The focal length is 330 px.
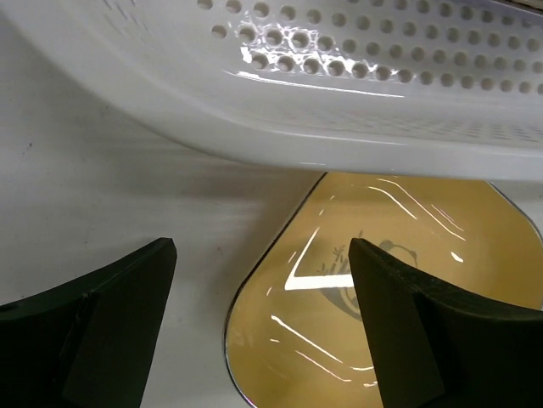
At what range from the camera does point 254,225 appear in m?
0.163

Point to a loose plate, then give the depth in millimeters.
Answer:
(327, 313), 176 millimeters

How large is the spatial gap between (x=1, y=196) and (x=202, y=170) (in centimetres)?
8.4

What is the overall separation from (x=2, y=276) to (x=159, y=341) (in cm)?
7.5

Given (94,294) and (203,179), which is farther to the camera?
(203,179)

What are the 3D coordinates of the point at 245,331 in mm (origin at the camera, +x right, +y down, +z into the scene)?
(-15, 64, 172)

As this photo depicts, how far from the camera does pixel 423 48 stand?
159 mm

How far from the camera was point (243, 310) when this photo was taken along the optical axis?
170 mm

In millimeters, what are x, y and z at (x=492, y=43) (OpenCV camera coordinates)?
(110, -83, 166)

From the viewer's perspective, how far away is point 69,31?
6.0cm

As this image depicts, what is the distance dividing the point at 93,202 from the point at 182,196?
0.039 metres

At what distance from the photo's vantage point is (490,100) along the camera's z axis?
0.172 metres

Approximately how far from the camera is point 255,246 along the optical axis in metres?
0.166

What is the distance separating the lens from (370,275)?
0.404 feet

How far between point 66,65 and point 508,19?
0.199 metres

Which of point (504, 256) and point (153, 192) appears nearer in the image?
point (153, 192)

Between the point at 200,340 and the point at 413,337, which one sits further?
the point at 200,340

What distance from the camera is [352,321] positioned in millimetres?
181
